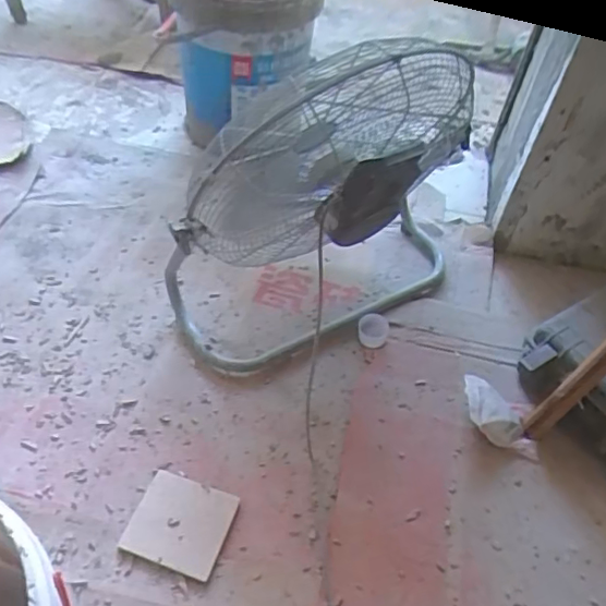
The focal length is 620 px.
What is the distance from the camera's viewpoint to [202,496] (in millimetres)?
892

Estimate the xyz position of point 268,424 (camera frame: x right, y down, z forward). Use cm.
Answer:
(-5.4, 19.3, 98.8)

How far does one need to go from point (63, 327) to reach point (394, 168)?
0.61 metres

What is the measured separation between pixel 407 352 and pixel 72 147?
834 mm

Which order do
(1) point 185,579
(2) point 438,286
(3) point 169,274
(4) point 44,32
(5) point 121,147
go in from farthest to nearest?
(4) point 44,32
(5) point 121,147
(2) point 438,286
(3) point 169,274
(1) point 185,579

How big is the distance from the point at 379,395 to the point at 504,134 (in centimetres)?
70.0

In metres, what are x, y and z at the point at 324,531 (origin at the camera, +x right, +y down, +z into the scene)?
(0.030, 0.323, 0.882)

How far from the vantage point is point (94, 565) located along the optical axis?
0.83 m

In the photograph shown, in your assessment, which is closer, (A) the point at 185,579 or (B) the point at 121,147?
(A) the point at 185,579

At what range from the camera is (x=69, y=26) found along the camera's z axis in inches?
64.73

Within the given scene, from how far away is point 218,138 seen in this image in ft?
2.99

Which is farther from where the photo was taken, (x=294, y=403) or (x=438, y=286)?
(x=438, y=286)

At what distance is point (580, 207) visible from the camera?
1.18m

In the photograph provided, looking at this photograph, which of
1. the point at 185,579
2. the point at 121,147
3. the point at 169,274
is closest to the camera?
the point at 185,579

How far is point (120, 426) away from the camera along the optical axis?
0.96 m

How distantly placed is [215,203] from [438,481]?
526mm

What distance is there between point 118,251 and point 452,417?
0.69 m

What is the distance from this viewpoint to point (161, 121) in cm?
147.9

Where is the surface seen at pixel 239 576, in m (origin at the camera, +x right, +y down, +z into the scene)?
(-0.085, 0.365, 0.833)

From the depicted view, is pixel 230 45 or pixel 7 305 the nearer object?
pixel 7 305

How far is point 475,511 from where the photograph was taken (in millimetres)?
915

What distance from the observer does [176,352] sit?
1.05 metres

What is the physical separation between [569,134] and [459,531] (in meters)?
0.68
